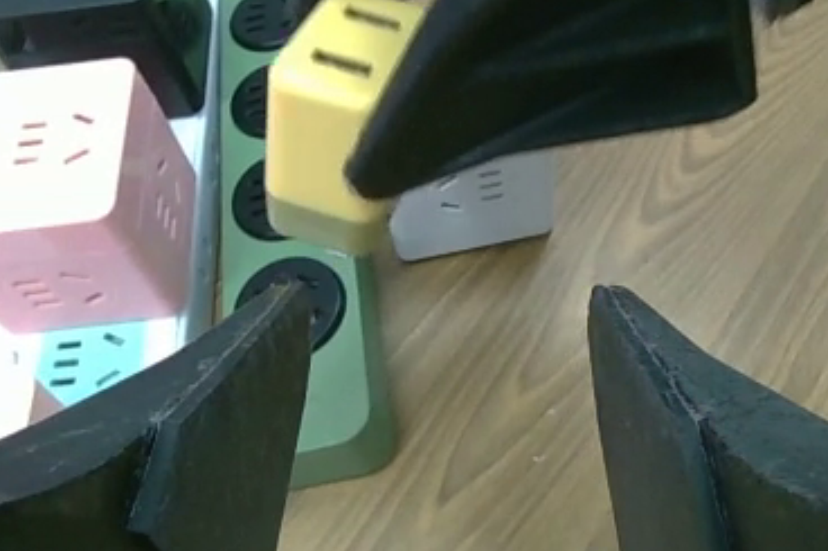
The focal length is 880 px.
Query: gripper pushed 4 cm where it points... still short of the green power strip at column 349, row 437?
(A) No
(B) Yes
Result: (A) No
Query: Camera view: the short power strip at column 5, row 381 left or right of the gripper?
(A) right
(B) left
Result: (B) left
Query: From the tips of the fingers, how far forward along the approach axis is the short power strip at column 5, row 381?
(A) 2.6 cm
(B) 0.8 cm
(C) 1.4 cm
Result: (A) 2.6 cm
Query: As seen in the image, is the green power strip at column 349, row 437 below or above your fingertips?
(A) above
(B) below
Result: (B) below
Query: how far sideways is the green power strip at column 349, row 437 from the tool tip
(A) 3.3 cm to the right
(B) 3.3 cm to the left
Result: (B) 3.3 cm to the left
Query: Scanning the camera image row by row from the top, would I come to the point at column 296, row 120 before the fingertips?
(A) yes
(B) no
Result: (A) yes
